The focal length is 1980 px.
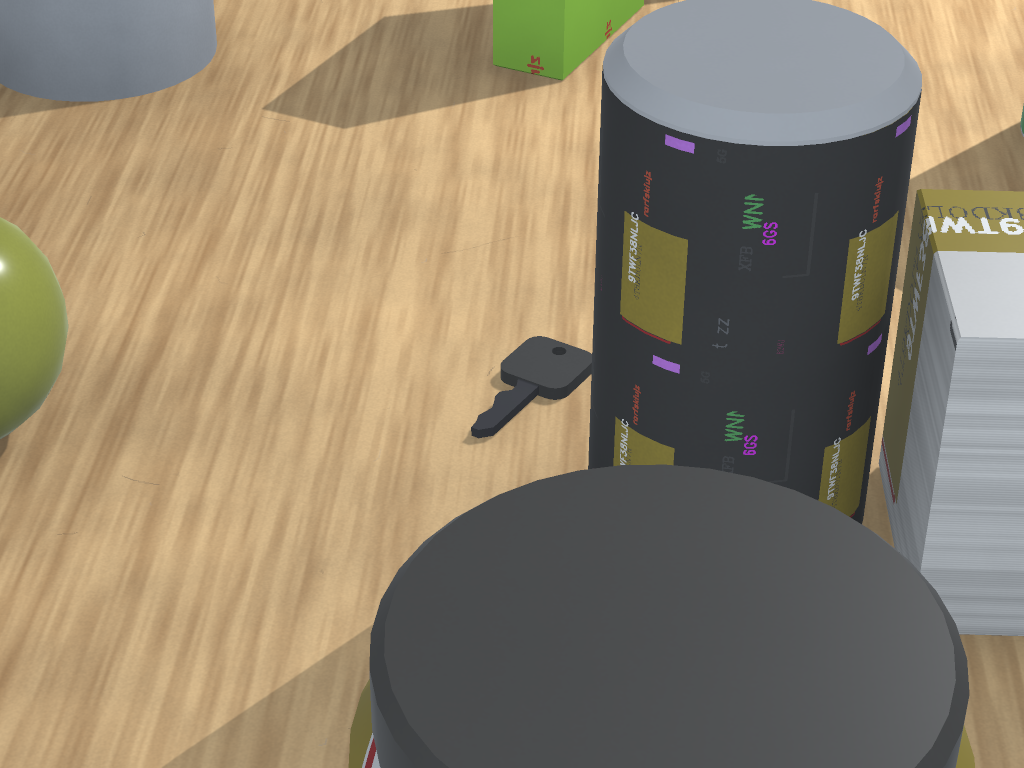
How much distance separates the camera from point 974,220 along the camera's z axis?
0.438 meters

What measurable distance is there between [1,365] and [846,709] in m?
0.276

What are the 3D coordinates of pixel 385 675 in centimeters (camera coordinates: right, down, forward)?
(-1.6, 3.8, 25.5)

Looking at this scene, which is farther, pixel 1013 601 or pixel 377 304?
pixel 377 304

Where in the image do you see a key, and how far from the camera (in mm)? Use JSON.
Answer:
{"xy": [533, 378], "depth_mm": 519}

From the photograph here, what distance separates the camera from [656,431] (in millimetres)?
432

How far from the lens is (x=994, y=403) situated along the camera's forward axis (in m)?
0.407

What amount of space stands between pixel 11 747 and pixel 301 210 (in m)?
0.231

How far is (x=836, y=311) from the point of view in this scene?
1.349ft

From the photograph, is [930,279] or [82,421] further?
[82,421]

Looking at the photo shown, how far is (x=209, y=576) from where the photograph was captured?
45.8 centimetres

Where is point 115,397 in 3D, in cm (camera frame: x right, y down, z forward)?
(-10.4, 0.4, 51.7)

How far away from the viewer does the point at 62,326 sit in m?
0.487

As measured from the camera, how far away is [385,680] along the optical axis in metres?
0.254

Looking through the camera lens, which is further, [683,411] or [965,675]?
[683,411]

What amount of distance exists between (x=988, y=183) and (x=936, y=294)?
0.207m

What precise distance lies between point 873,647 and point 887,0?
0.513 meters

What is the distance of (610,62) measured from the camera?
1.346 feet
